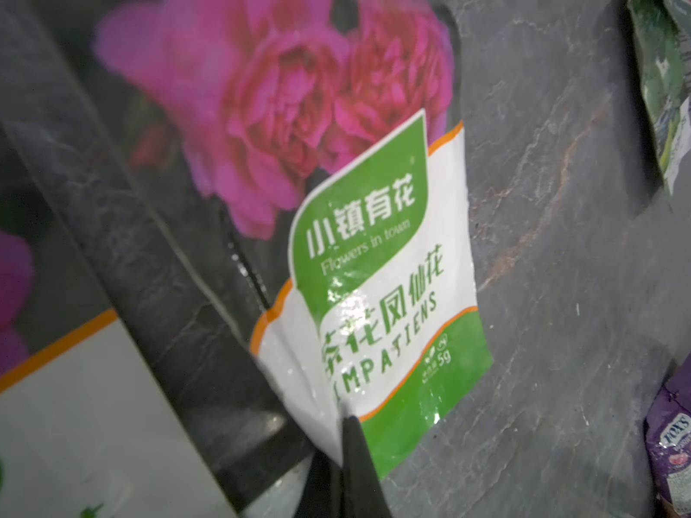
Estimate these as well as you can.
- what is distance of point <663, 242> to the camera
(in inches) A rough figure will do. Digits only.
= 11
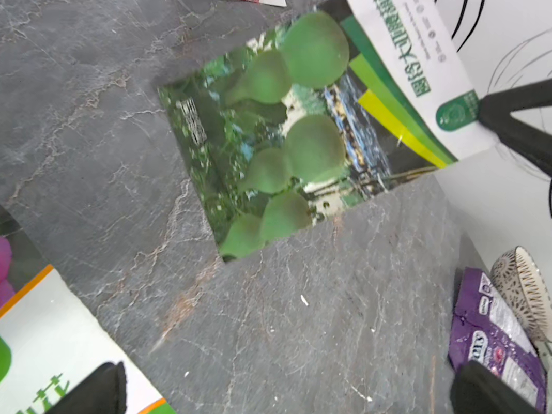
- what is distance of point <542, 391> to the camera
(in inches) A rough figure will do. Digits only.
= 17
